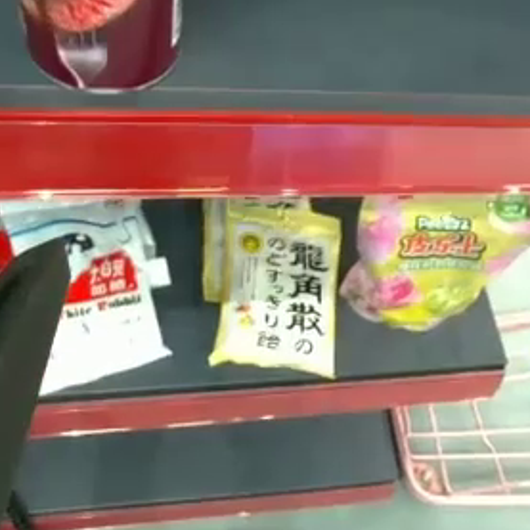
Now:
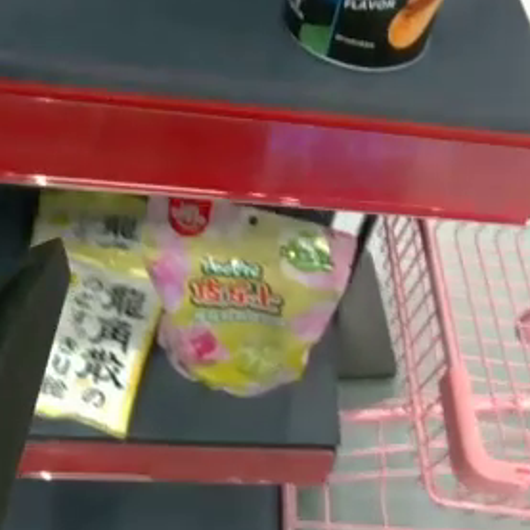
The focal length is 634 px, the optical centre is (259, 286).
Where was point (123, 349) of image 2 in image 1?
[318, 300]
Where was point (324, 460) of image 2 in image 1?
[493, 378]
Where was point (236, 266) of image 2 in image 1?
[447, 222]
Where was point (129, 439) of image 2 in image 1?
[335, 378]
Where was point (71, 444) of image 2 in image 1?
[289, 388]
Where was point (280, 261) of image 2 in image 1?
[488, 214]
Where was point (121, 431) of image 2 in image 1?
[330, 372]
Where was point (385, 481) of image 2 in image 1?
hidden
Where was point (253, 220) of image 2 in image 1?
hidden
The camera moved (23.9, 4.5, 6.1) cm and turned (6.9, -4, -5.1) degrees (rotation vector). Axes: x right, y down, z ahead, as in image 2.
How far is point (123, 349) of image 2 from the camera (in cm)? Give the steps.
In image 1: (318, 300)
Lens distortion: small
Without the rotation = (318, 300) rotated by (-6.9, 4, 5.1) degrees = (359, 385)
Disparity in x = 359 - 123 = 236 px
Pixels from centre = 359 - 259 = 100 px
Depth = (focal length * move right - pixels from centre * move ahead) / disparity = (634 * 23.9 - 100 * 6.1) / 236 = (15152.6 - 610) / 236 = 14542.6 / 236 = 61.6 cm
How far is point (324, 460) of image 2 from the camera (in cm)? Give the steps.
In image 1: (493, 378)
Lens distortion: small
Without the rotation = (493, 378) rotated by (-6.9, 4, 5.1) degrees = (539, 486)
Disparity in x = 539 - 324 = 215 px
Pixels from centre = 539 - 259 = 280 px
Depth = (focal length * move right - pixels from centre * move ahead) / disparity = (634 * 23.9 - 280 * 6.1) / 215 = (15152.6 - 1708) / 215 = 13444.6 / 215 = 62.5 cm
